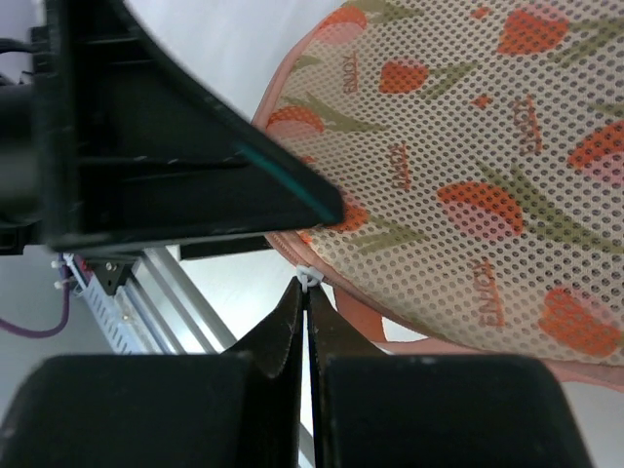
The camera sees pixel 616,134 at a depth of 12.3 cm.
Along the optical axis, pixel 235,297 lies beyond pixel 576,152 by 17.6 cm.
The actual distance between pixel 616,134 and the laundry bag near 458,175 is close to 5.0 cm.
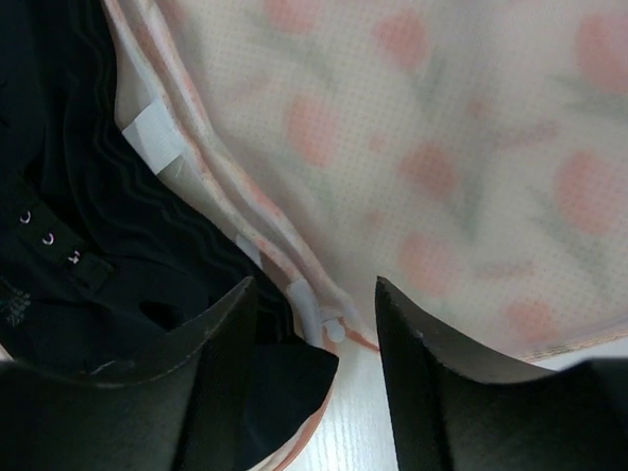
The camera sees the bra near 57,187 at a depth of 18.9 cm.
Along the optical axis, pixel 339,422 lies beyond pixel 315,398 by 4.1 cm.
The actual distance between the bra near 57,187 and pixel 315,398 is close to 14.7 cm.
